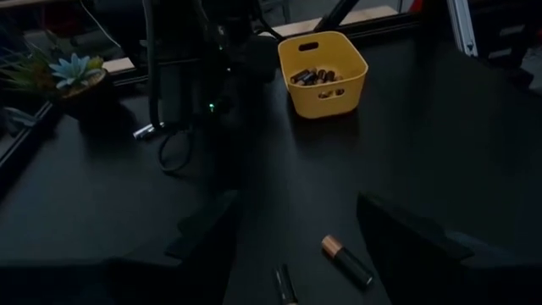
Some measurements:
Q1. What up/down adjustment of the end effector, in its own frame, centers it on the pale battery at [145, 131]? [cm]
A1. Down by 5.1 cm.

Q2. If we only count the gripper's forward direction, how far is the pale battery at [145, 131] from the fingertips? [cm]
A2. Approx. 29.7 cm.

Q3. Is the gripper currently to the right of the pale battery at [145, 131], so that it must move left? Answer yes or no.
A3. Yes.

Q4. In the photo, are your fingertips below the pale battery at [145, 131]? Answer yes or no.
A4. Yes.

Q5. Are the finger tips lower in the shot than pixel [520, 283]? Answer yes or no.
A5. No.

